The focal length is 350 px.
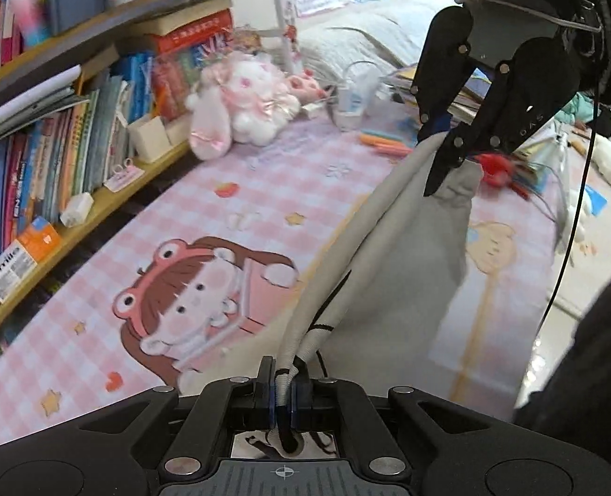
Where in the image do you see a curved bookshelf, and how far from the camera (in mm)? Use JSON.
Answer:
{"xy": [115, 200], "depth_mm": 512}

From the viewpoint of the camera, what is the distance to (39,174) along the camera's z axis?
0.44m

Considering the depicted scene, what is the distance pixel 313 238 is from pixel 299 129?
1.020 feet

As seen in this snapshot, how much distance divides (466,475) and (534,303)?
37.7 cm

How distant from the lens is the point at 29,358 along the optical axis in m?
0.35

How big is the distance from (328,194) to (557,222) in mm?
361

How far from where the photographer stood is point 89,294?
1.391ft

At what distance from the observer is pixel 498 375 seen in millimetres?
293

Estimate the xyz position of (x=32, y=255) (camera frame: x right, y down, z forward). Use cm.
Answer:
(-41.3, 0.1, 41.3)

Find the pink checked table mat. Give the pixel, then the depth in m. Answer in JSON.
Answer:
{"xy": [201, 218], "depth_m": 0.502}

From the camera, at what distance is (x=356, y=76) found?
61.3 cm

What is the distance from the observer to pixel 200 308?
1.274 feet

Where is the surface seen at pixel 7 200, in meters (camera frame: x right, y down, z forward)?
(-0.455, -0.088, 0.390)

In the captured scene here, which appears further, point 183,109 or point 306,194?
point 183,109

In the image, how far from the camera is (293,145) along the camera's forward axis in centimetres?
61.9

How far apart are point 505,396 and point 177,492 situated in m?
0.33

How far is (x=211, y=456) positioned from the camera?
0.06m

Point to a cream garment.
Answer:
(406, 256)

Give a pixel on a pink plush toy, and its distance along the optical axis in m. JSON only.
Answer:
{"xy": [238, 97], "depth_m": 0.564}

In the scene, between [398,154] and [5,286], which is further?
[398,154]

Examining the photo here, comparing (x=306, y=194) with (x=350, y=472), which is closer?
(x=350, y=472)
